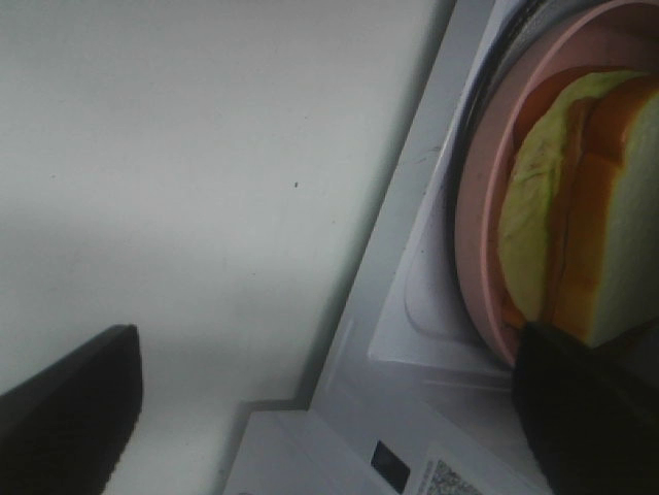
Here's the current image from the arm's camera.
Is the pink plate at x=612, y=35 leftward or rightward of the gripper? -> right
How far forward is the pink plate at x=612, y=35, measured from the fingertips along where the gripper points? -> 189 millimetres
